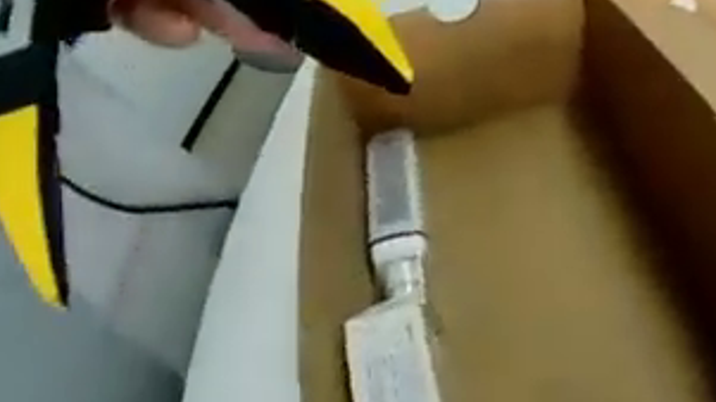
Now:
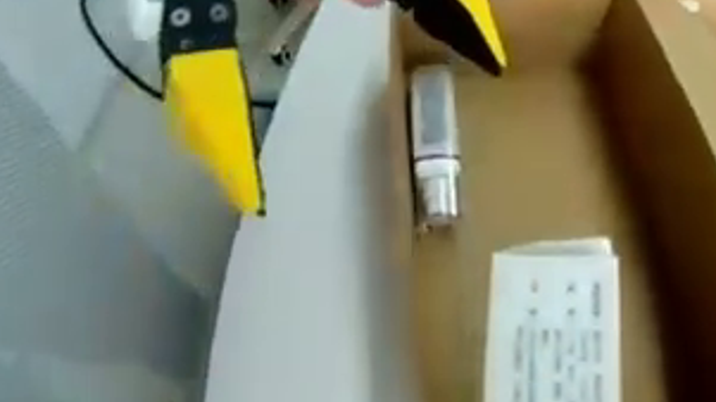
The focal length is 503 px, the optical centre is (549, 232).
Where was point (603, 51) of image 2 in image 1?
[592, 75]
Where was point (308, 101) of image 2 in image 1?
[262, 195]
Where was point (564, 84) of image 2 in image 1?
[555, 124]
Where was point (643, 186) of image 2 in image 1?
[671, 228]
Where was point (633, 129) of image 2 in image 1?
[645, 158]
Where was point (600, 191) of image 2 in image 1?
[617, 245]
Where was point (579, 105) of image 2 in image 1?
[577, 147]
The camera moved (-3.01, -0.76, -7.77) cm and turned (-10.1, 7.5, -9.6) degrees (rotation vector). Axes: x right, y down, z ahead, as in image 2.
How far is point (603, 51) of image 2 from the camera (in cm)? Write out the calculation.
Same point in image 1: (592, 75)
Lens distortion: too large to triangulate
Depth by eye ≈ 35.3 cm
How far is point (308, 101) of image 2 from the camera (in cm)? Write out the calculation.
Same point in image 1: (262, 195)
Lens distortion: too large to triangulate
Depth by eye ≈ 33.5 cm
